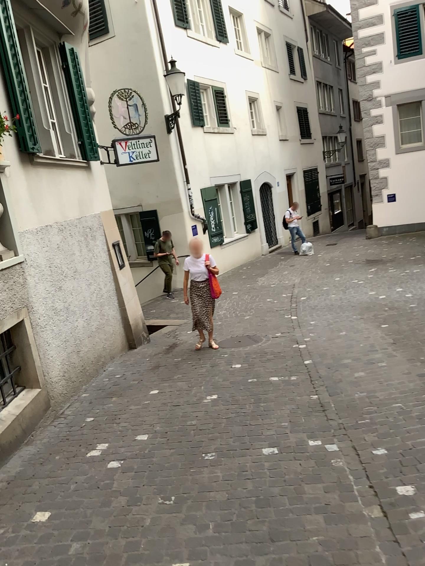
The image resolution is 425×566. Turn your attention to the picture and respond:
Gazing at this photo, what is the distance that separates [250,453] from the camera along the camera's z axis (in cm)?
336

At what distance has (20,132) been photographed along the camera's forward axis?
4.53m

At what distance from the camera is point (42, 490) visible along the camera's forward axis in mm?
3141

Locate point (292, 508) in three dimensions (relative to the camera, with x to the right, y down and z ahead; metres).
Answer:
(0.44, 1.27, 2.65)

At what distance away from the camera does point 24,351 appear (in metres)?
4.39

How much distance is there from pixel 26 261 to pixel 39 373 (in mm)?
1076

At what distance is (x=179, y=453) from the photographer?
348 cm

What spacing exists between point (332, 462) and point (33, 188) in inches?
149

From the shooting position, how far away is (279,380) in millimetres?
4891

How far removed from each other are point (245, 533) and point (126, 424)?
6.29 ft

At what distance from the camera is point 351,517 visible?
8.25 feet

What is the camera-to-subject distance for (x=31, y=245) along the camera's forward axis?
4711 millimetres

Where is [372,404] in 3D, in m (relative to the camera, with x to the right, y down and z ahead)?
(1.32, 1.03, 3.94)

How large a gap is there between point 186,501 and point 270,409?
151cm

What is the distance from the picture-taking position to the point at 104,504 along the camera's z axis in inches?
114

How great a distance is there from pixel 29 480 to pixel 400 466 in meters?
2.50

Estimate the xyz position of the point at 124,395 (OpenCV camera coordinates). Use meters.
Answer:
(-0.94, 1.21, 4.99)
